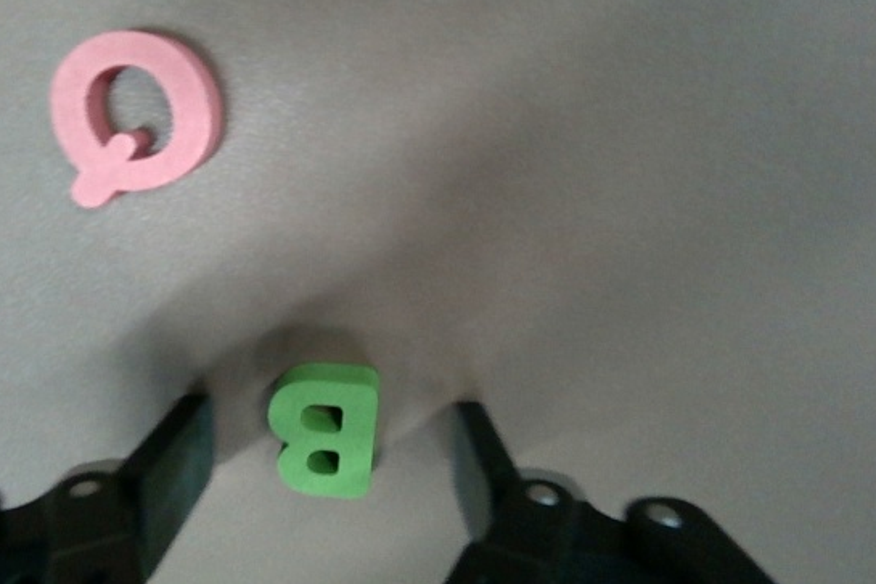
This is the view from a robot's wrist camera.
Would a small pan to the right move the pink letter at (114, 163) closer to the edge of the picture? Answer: yes
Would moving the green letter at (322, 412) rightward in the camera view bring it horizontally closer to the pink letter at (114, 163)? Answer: no
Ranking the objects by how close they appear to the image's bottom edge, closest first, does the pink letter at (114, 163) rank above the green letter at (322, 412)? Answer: no
